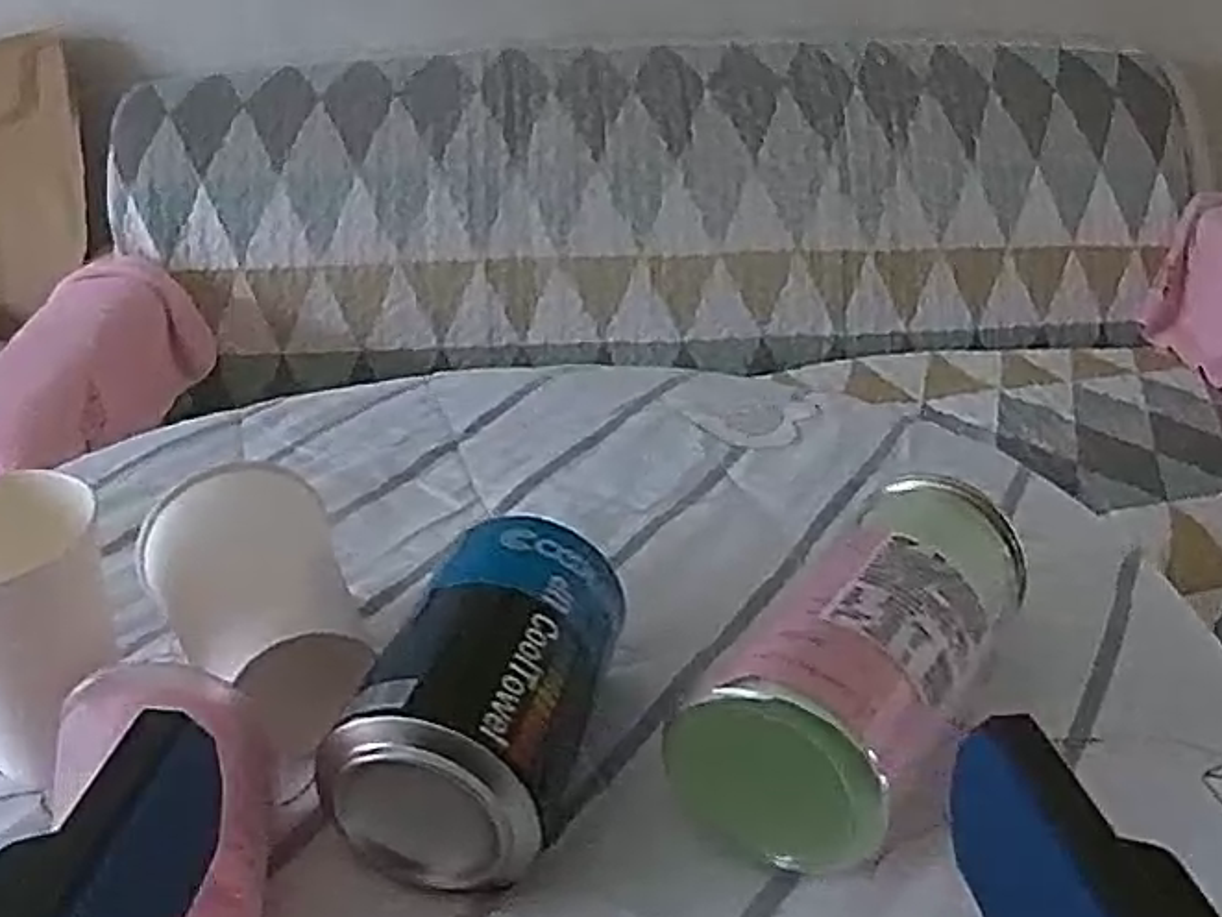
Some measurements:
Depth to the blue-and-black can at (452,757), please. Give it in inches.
Maybe 11.1 in.

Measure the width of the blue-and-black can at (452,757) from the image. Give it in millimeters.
Approximately 61 mm.

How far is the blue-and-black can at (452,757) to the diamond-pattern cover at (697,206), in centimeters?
Close to 130.1 cm.

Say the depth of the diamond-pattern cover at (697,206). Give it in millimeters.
The depth is 1509 mm.

